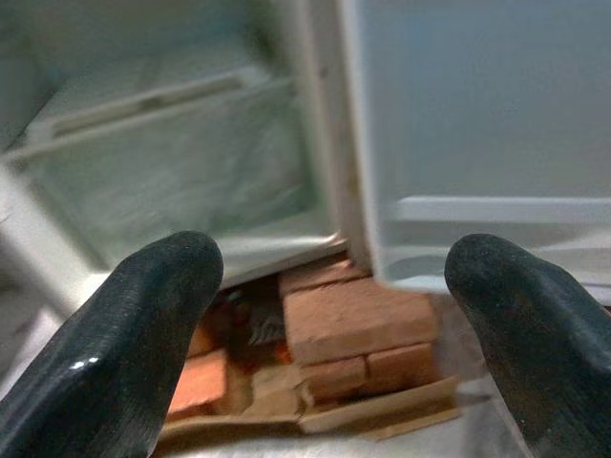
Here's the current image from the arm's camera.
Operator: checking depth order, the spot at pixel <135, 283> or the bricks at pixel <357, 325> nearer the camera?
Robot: The spot at pixel <135, 283>
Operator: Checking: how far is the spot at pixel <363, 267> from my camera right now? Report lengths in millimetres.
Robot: Roughly 573 millimetres
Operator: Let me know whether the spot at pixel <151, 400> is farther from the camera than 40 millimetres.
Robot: Yes
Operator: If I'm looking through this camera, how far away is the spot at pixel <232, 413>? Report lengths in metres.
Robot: Roughly 0.639 metres
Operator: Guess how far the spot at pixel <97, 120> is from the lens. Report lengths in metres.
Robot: Roughly 0.480 metres
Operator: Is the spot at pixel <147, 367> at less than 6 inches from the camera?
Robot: Yes
